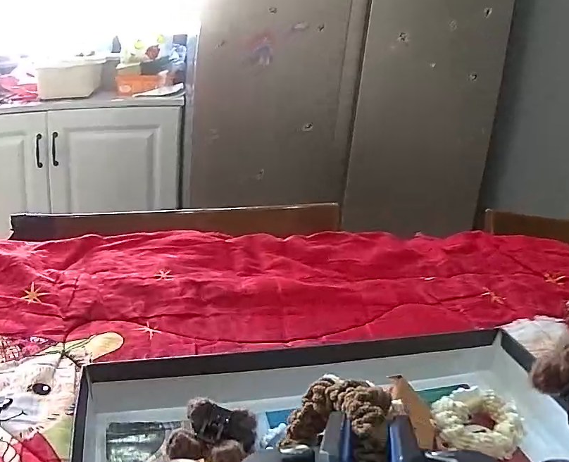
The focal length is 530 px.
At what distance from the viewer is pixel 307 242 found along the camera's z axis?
0.61 metres

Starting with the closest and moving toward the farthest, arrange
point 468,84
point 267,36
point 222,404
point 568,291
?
1. point 222,404
2. point 568,291
3. point 267,36
4. point 468,84

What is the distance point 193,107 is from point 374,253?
34.81 inches

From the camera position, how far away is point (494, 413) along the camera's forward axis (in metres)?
0.32

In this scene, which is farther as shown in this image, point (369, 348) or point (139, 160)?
point (139, 160)

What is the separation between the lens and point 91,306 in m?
0.45

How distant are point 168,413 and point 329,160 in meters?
1.20

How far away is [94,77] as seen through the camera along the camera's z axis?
5.532ft

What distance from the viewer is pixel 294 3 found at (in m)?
1.29

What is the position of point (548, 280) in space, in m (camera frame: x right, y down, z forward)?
(0.319, 0.055, 0.580)

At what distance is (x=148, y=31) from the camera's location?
1.81m

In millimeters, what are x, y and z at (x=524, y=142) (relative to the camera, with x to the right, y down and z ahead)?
(722, -289, 1478)

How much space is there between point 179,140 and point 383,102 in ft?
2.24

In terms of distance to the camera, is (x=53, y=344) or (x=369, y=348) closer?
(x=369, y=348)

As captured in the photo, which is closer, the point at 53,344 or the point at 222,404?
the point at 222,404

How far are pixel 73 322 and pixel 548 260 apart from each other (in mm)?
570

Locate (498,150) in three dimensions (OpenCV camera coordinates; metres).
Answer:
(0.684, -0.277, 1.593)

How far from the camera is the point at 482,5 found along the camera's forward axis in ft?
4.57

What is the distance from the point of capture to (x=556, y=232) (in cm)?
84.7

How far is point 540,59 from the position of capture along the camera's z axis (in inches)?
54.83

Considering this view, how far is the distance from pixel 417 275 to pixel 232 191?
93.4cm

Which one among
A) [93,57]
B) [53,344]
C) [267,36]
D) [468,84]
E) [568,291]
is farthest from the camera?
[93,57]

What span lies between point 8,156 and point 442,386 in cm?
164.7
